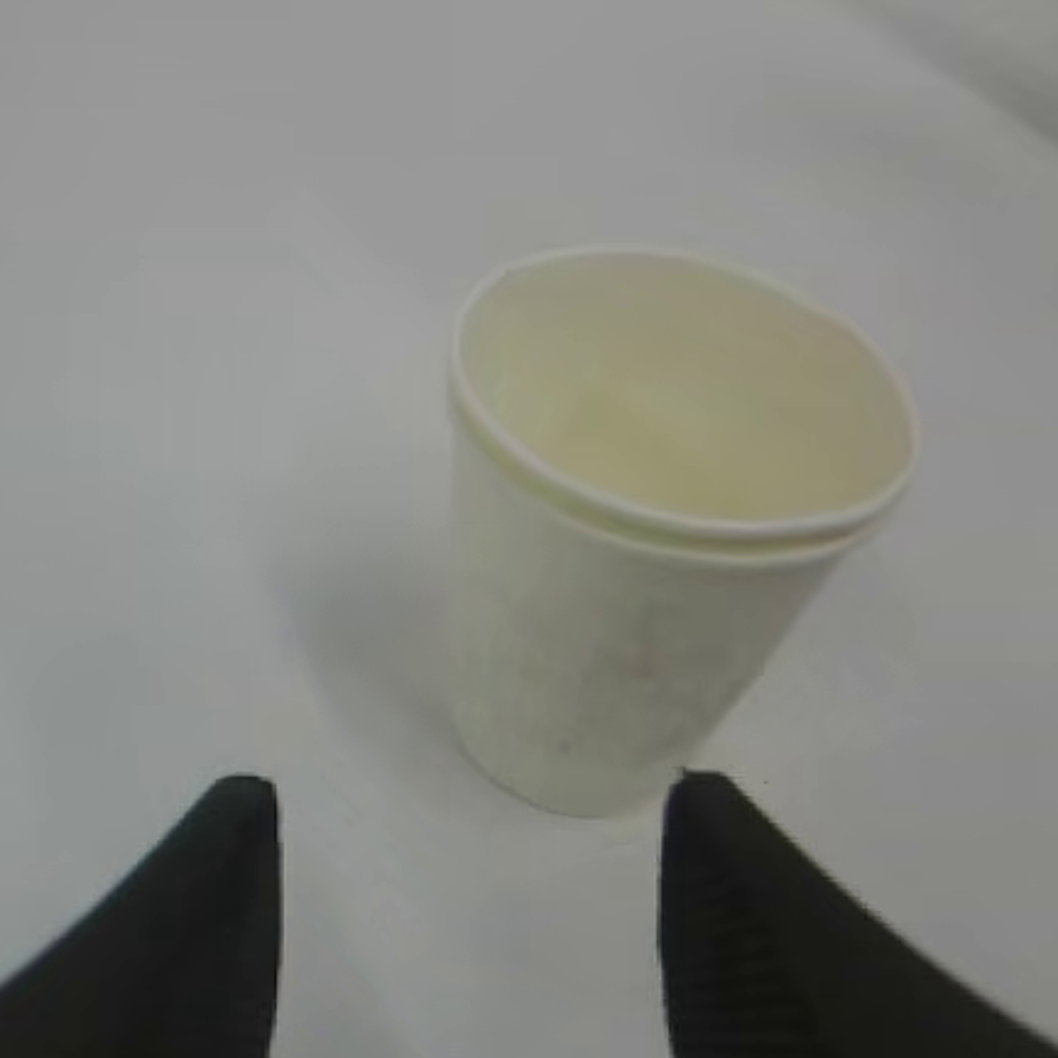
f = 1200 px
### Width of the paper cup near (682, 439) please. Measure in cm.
6.3 cm.

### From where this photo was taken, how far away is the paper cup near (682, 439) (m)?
0.226 m.

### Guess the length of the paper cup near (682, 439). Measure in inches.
3.5 in.

